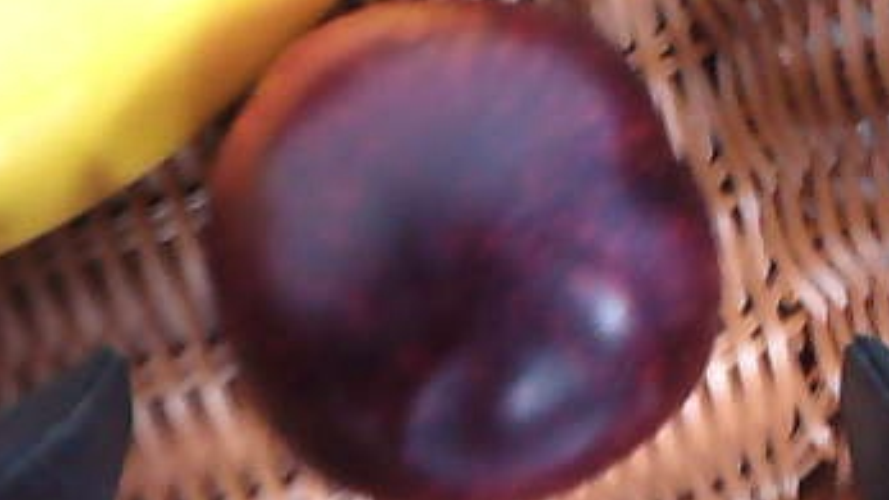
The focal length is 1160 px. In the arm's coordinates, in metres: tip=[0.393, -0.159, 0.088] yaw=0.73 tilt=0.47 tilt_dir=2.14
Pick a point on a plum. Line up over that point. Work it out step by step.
Plum: pixel (467, 247)
Spot straight below the gripper: (500, 376)
Error right in the picture ≈ -0.004 m
Error up in the picture ≈ 0.014 m
Picture right, in the arm's axes = (cos(yaw), sin(yaw)) = (cos(0.73), sin(0.73)) = (0.745, 0.667)
Picture up, in the arm's axes = (-sin(yaw), cos(yaw)) = (-0.667, 0.745)
Move = error right × picture right + error up × picture up = -0.004 × (0.745, 0.667) + 0.014 × (-0.667, 0.745) = (-0.012, 0.008) m
Target = tip + move = (0.393, -0.159) + (-0.012, 0.008) = (0.381, -0.151) m
Distance to move = √((-0.012)² + 0.008²) = 0.014 m
Lined up to begin with (within 0.02 m)? 0.014 < 0.02, so yes
